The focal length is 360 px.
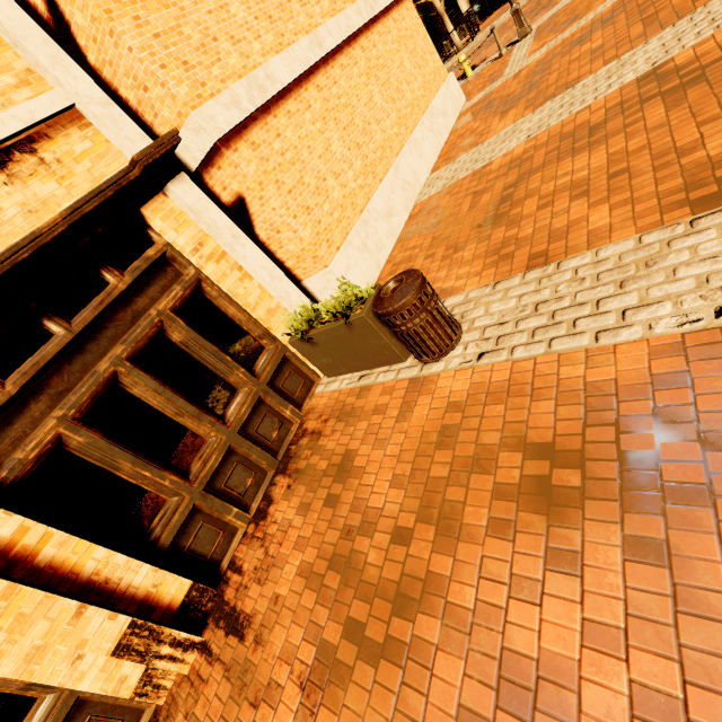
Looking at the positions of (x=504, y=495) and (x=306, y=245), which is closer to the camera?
(x=504, y=495)

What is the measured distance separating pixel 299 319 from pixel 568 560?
3668 millimetres

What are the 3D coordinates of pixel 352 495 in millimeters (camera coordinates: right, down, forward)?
(-83, 1315, 3521)

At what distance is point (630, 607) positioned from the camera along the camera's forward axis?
1.81m

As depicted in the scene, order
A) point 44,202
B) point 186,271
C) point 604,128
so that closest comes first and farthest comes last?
point 44,202 → point 186,271 → point 604,128

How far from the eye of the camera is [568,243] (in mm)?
3863

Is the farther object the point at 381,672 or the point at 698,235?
the point at 698,235

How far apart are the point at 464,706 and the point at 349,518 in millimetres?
1602

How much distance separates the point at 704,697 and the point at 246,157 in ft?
21.1

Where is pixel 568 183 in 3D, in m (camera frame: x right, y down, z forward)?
(2.64, -2.27, 4.61)

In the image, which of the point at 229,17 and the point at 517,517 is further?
the point at 229,17

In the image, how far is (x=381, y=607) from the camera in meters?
2.62

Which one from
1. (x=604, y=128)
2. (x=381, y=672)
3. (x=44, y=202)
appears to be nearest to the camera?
(x=381, y=672)

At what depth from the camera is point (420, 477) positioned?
314 centimetres

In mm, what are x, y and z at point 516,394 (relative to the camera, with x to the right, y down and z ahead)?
(1313, 282, 3057)

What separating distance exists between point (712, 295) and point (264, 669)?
14.4 ft

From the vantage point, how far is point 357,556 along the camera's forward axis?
3.04 meters

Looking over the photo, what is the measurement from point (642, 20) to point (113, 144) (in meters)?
8.88

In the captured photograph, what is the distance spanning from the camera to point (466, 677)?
205 centimetres

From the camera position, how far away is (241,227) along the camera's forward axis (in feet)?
19.5

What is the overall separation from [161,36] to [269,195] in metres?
2.16

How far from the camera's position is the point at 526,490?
8.20ft

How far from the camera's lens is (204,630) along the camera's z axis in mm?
3666
